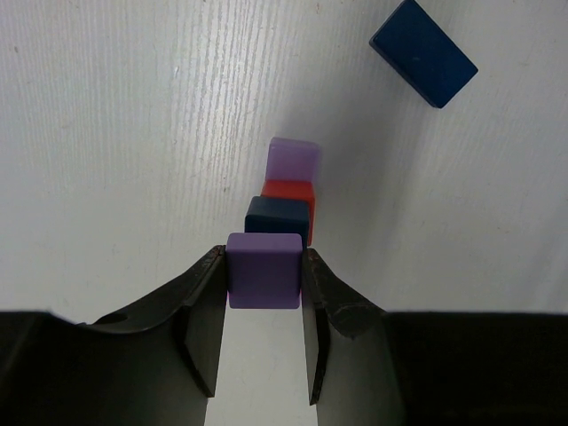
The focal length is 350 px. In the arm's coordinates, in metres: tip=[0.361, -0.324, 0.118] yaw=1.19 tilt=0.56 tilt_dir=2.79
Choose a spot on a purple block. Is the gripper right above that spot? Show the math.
Purple block: pixel (263, 261)
Going straight down, the gripper lands at: (264, 255)
Gap right in the picture ≈ 0.001 m
Gap up in the picture ≈ 0.004 m
Picture right, in the arm's axes = (cos(yaw), sin(yaw)) = (cos(1.19), sin(1.19)) = (0.372, 0.928)
Picture up, in the arm's axes = (-sin(yaw), cos(yaw)) = (-0.928, 0.372)
Move = gap right × picture right + gap up × picture up = 0.001 × (0.372, 0.928) + 0.004 × (-0.928, 0.372) = (-0.003, 0.002) m
New position = tip + move = (0.361, -0.324) + (-0.003, 0.002) = (0.358, -0.322) m
Length of the move = √((-0.003)² + 0.002²) = 0.004 m
Lined up (within 0.02 m)? 0.004 < 0.02, so yes
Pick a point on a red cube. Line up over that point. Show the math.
Red cube: pixel (290, 190)
Going straight down, the gripper lands at: (264, 255)
Gap right in the picture ≈ 0.011 m
Gap up in the picture ≈ 0.015 m
Picture right, in the arm's axes = (cos(yaw), sin(yaw)) = (cos(1.19), sin(1.19)) = (0.372, 0.928)
Picture up, in the arm's axes = (-sin(yaw), cos(yaw)) = (-0.928, 0.372)
Move = gap right × picture right + gap up × picture up = 0.011 × (0.372, 0.928) + 0.015 × (-0.928, 0.372) = (-0.010, 0.016) m
New position = tip + move = (0.361, -0.324) + (-0.010, 0.016) = (0.351, -0.308) m
Length of the move = √((-0.010)² + 0.016²) = 0.019 m
Already lined up (within 0.02 m)? 0.019 < 0.02, so yes
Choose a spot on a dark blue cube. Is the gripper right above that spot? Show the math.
Dark blue cube: pixel (409, 40)
Going straight down, the gripper lands at: (264, 255)
Gap right in the picture ≈ 0.079 m
Gap up in the picture ≈ 0.096 m
Picture right, in the arm's axes = (cos(yaw), sin(yaw)) = (cos(1.19), sin(1.19)) = (0.372, 0.928)
Picture up, in the arm's axes = (-sin(yaw), cos(yaw)) = (-0.928, 0.372)
Move = gap right × picture right + gap up × picture up = 0.079 × (0.372, 0.928) + 0.096 × (-0.928, 0.372) = (-0.060, 0.109) m
New position = tip + move = (0.361, -0.324) + (-0.060, 0.109) = (0.301, -0.215) m
Length of the move = √((-0.060)² + 0.109²) = 0.124 m
Lined up (within 0.02 m)? 0.124 ≥ 0.02, so no
